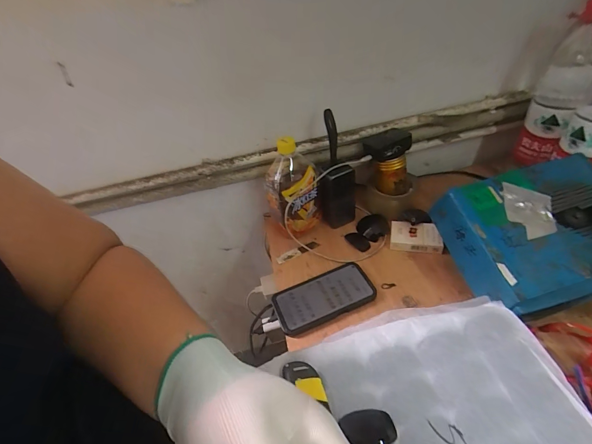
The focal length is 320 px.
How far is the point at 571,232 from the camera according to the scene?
1.468 ft

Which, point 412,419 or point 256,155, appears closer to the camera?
point 412,419

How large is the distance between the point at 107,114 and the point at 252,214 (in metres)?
0.329

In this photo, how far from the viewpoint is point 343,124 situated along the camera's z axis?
732 mm

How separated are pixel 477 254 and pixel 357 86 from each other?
0.338 m

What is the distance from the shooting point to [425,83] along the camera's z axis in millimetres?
608

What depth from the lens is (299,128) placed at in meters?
0.726

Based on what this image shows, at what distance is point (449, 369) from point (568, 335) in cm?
25.2

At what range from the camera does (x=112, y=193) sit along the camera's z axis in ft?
1.979

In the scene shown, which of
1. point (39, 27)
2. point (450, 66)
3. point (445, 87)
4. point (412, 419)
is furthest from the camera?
point (445, 87)

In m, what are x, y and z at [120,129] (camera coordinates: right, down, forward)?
(-0.307, -0.161, 0.553)

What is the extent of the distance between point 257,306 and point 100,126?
0.446m

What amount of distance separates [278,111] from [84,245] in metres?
0.512

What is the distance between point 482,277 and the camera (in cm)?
44.3

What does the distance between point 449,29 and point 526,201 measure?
0.282 meters

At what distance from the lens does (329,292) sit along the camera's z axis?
0.536 m

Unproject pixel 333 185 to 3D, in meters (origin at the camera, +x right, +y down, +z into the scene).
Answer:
(0.068, -0.067, 0.590)

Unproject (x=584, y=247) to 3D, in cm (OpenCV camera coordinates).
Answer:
(38.2, 3.5, 42.9)

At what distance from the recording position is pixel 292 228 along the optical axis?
0.614 metres

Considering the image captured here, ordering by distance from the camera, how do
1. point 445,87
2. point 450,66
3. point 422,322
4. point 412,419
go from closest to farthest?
point 412,419
point 422,322
point 450,66
point 445,87

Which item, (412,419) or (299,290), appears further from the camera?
(299,290)

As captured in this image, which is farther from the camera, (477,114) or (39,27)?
(477,114)

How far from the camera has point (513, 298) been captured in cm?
40.9
